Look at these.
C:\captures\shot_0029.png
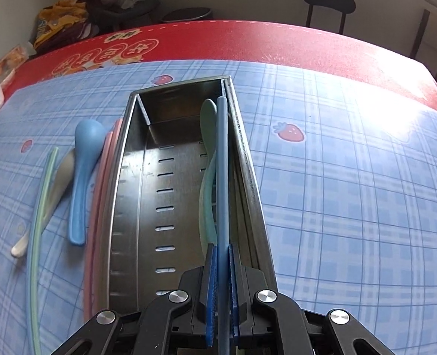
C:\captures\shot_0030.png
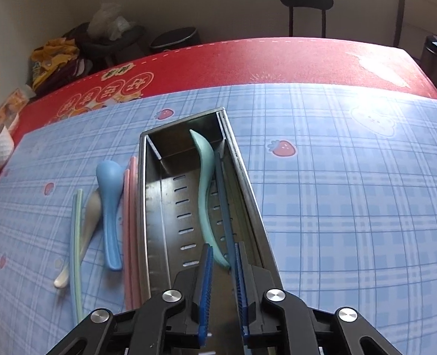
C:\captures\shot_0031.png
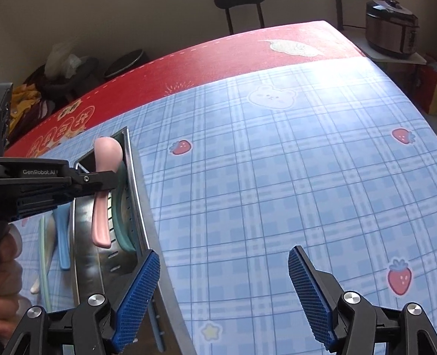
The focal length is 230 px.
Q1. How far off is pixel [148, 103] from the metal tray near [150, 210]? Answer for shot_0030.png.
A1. ~22.9 centimetres

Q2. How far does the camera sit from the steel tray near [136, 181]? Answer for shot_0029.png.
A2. ~18.0 centimetres

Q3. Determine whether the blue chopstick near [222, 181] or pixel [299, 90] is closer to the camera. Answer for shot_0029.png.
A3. the blue chopstick near [222, 181]

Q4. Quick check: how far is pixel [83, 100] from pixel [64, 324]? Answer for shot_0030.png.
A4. ~47.5 centimetres

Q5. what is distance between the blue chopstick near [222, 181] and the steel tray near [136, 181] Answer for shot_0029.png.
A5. ~8.6 centimetres

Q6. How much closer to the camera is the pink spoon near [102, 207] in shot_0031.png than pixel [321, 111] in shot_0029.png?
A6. 3.7 centimetres

